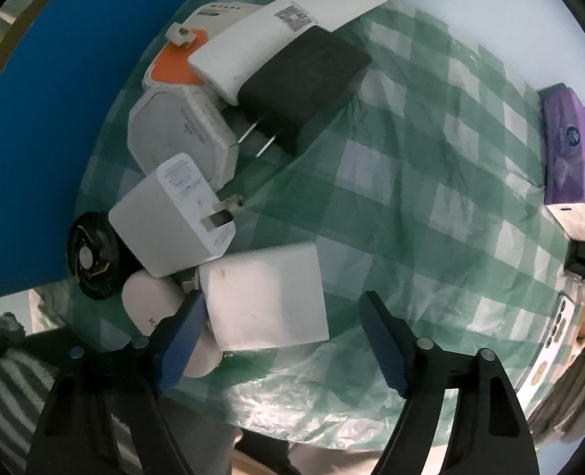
(1) Estimate the distance from the camera to the spot at pixel x=368, y=110. Round it.
Solution: 13 cm
(2) What is the depth value of the spot at pixel x=164, y=114? Round it.
Solution: 9 cm
(3) Next: the spot at pixel x=141, y=383 or the spot at pixel x=126, y=231, which is closer to the camera?
Solution: the spot at pixel x=141, y=383
(4) What's the distance from my viewpoint to the spot at pixel x=340, y=82? Round it.
Solution: 9 cm
(5) how far away is the spot at pixel x=439, y=55 from the camera in this shot
Round it.
Solution: 13 cm
